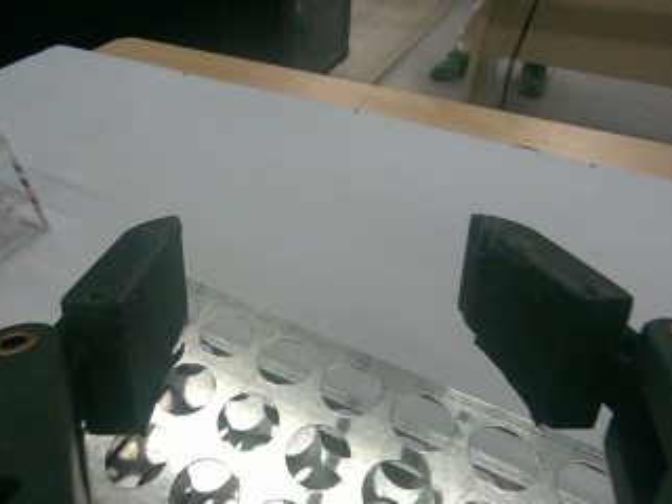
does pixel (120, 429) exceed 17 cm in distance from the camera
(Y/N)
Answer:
N
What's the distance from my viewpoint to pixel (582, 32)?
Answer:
131.0 cm
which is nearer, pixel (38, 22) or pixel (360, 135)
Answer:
Pixel (360, 135)
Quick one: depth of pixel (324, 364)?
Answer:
15.1 cm
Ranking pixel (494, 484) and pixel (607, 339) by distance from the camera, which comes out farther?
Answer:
Pixel (494, 484)
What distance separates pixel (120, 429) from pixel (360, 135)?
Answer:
35.7 cm
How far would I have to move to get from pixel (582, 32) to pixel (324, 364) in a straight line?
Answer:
148.3 cm
